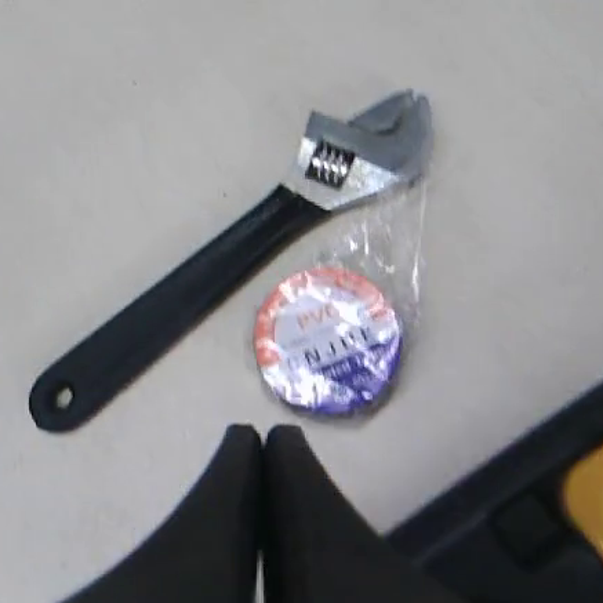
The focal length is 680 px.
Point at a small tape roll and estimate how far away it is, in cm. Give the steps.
Pixel: (326, 327)
Edges: (257, 323), (399, 358)
Apparent span = √((399 - 257)² + (358 - 323)²) = 146 px
Actual span ≈ 4.8 cm
Distance = focal length × actual span / apparent span = 680 × 4.8 / 146 = 22.4 cm
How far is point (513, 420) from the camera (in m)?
0.23
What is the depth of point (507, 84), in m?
0.26
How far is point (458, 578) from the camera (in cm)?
19.6
